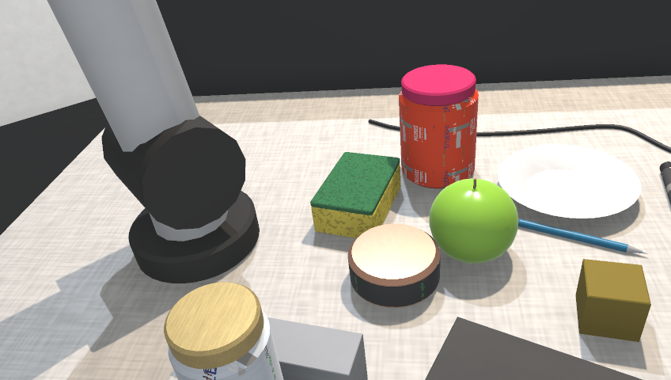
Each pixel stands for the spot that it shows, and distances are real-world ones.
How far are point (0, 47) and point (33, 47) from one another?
15.8cm

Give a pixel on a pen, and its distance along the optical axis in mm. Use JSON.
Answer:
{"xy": [578, 237], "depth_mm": 529}

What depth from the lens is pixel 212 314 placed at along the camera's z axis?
32.0 centimetres

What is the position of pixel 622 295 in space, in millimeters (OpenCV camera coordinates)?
(220, 81, 415)

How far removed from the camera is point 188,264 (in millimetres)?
524

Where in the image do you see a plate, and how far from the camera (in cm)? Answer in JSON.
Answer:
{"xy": [569, 181], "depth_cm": 60.9}

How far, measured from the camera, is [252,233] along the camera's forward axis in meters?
0.565

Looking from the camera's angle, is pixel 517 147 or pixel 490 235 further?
pixel 517 147

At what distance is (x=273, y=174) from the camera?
69.4 cm

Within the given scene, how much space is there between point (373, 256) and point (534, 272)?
15.2 cm

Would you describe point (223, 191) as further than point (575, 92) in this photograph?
No

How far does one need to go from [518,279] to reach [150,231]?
1.206 ft

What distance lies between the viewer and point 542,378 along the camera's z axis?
34.2cm

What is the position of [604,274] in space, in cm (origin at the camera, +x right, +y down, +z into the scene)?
(21.6, 6.8, 43.5)

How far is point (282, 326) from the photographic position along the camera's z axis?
1.351 ft

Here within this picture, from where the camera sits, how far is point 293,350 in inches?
15.44

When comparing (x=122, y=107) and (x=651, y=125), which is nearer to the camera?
(x=122, y=107)

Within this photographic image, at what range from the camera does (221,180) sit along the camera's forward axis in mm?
512

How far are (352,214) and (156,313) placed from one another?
212 millimetres
